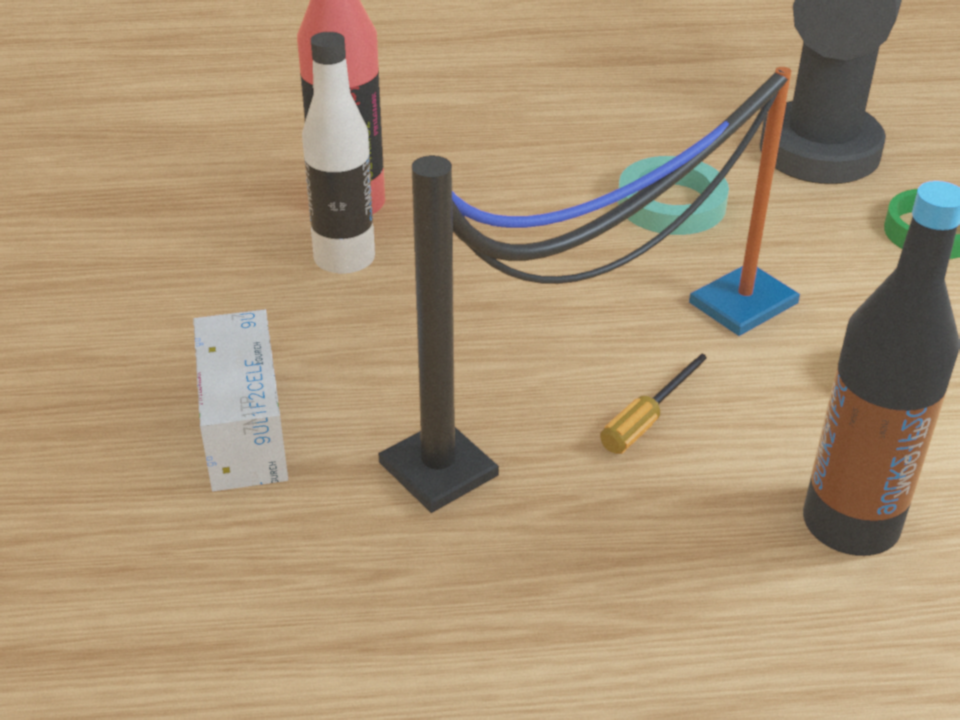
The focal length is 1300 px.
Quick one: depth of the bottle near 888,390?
884 millimetres
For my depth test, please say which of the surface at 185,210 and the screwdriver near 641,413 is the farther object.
the surface at 185,210
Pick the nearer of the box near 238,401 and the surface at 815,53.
the box near 238,401
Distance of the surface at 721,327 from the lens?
1199 millimetres
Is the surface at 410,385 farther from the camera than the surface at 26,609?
yes
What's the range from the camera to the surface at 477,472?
1034 millimetres
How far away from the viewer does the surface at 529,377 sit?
1144 millimetres
